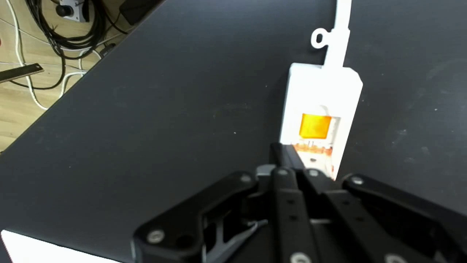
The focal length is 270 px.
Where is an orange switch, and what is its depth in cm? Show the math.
Pixel: (315, 125)
Opposite edges: (300, 125), (328, 128)
Span in the image = √((328 − 300)² + (128 − 125)²) = 28 px
True span ≈ 2.1 cm
Distance = focal length × true span ÷ span in the image = 270 × 2.1 ÷ 28 = 20.2 cm
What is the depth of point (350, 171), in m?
0.259
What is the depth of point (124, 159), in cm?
30.6
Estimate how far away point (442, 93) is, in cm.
21.3
